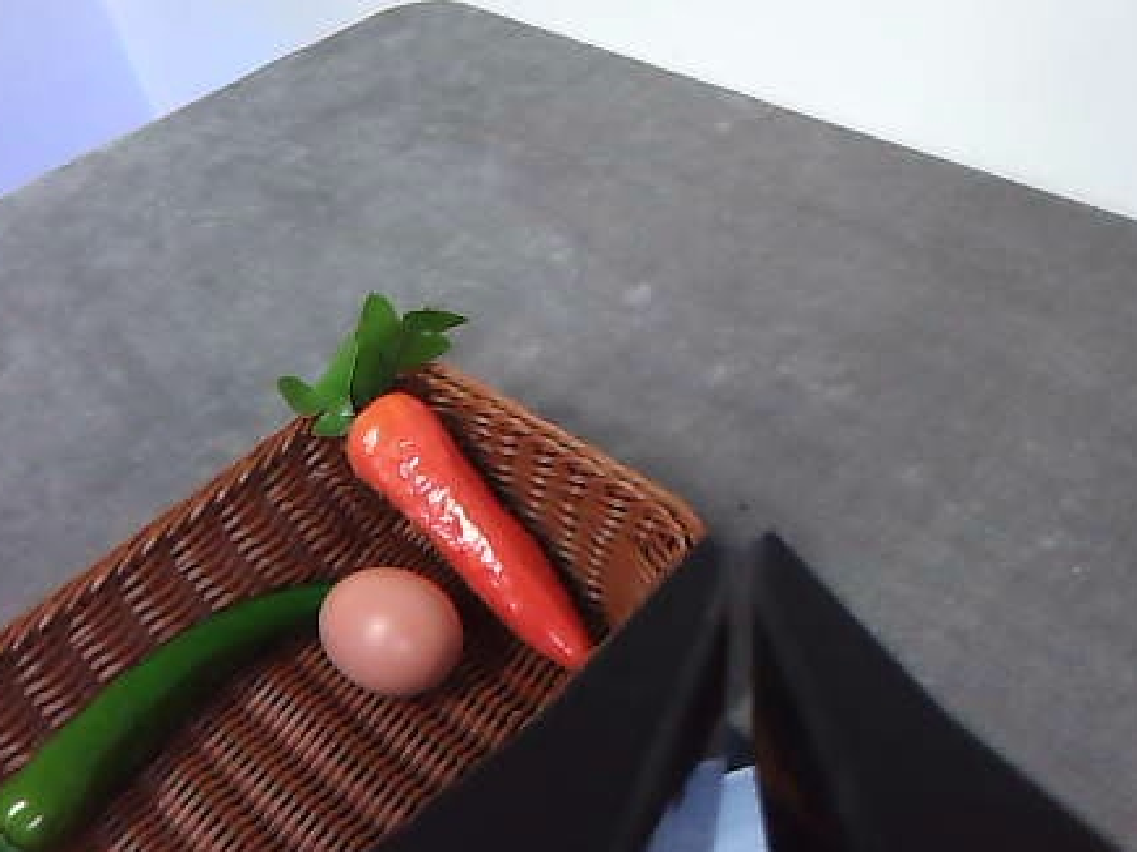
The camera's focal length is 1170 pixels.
### State which way the pinkish egg must move sideways for it to be horizontally centred in the photo.
right

### If the basket at [275, 787] marks the destination, how far should the pinkish egg at [390, 631] travel left/right, up/down and forward/back as the camera sees it?
left: 0.038 m, down: 0.053 m and back: 0.008 m

### Is the pinkish egg narrow enough for a parallel gripper with a 0.02 m stroke?
nope

